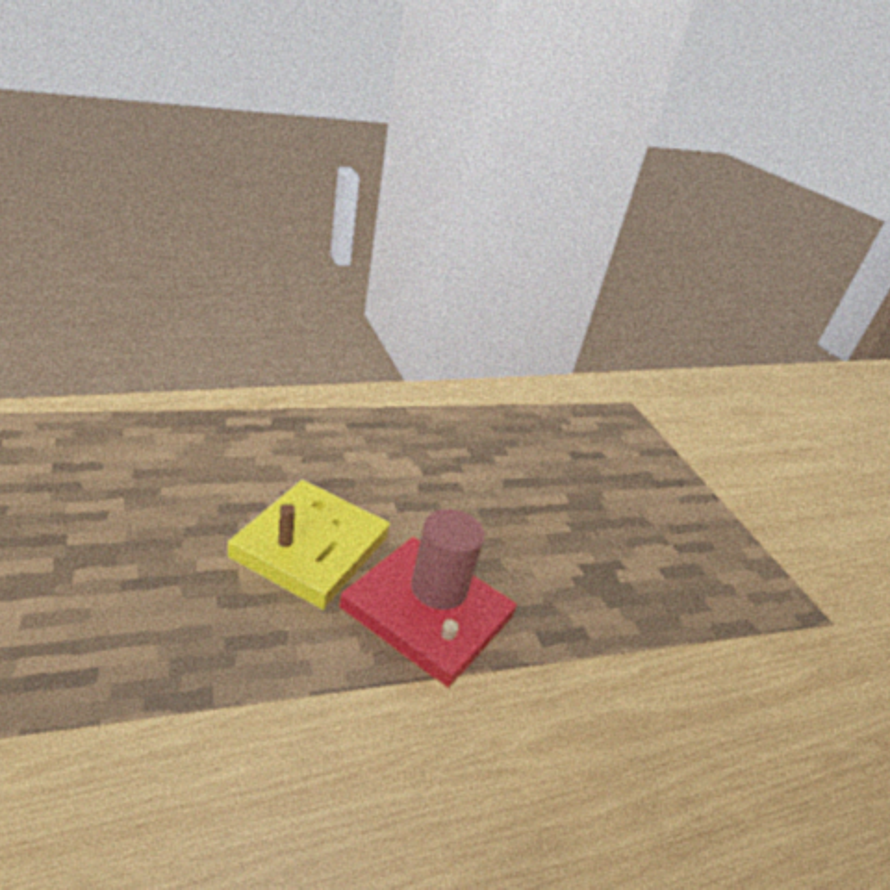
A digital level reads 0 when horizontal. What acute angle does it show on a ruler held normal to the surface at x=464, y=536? 90 deg.
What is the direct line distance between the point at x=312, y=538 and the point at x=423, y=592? 9.2 centimeters.
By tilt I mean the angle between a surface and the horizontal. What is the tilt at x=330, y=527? 3 deg.
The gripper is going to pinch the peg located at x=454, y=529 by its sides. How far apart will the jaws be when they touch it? 4.0 centimeters.
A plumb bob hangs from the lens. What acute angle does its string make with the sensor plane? 35 deg.
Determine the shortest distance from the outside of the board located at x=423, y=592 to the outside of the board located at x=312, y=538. 0.8 centimeters.
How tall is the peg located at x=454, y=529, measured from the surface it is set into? 5.4 centimeters.
